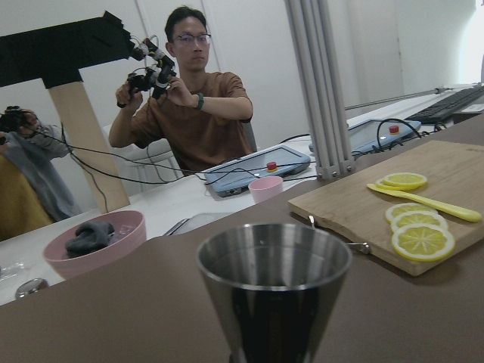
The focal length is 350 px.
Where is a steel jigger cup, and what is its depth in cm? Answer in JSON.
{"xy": [286, 293], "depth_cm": 15.6}
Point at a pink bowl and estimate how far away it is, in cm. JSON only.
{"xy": [128, 222], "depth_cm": 76.2}
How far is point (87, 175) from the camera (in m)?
1.053
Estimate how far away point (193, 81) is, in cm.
153.9
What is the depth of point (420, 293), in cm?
33.0
